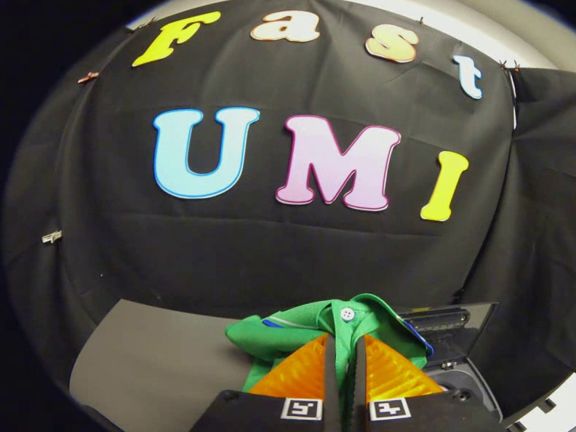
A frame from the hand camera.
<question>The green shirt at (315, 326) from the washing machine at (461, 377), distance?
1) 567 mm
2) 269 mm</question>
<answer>1</answer>
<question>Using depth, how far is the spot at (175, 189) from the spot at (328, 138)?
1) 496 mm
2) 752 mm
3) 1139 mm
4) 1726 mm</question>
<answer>1</answer>
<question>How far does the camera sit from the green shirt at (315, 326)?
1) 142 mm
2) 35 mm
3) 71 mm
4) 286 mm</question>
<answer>1</answer>
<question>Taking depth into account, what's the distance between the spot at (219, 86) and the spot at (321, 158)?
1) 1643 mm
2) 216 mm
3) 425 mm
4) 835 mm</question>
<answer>3</answer>
